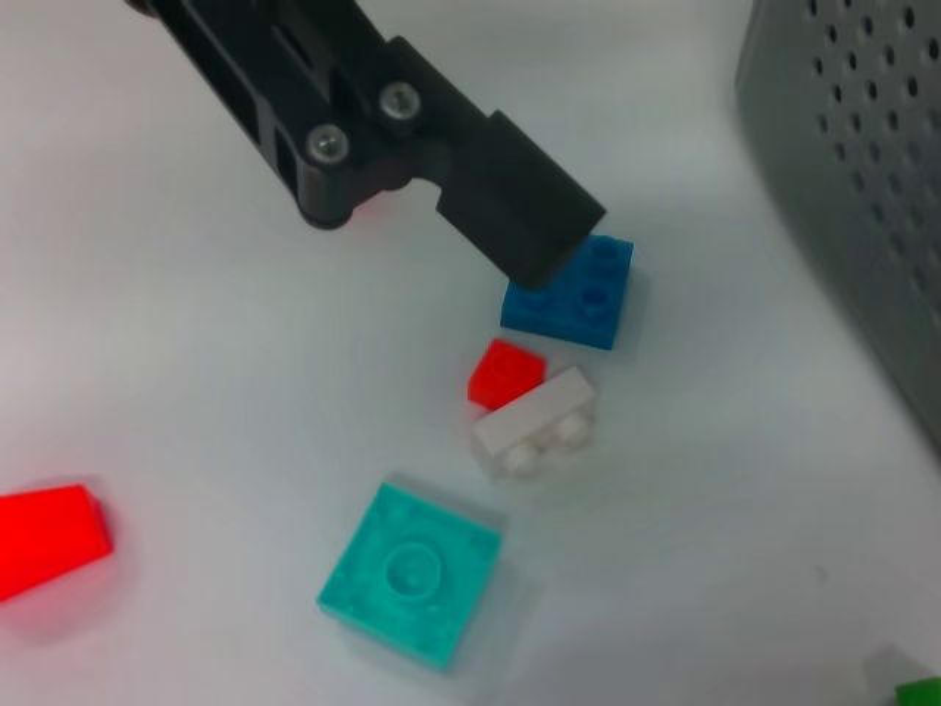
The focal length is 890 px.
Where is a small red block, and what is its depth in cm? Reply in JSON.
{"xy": [506, 374], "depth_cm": 22.7}
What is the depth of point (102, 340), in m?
0.242
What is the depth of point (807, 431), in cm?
23.2
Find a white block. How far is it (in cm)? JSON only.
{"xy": [535, 427], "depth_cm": 21.6}
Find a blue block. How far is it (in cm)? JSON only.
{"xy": [574, 293], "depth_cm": 24.0}
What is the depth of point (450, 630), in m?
0.196
